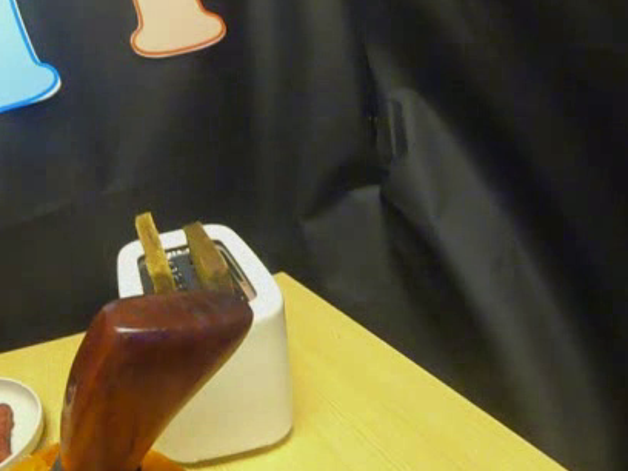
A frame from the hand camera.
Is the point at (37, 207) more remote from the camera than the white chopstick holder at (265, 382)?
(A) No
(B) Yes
B
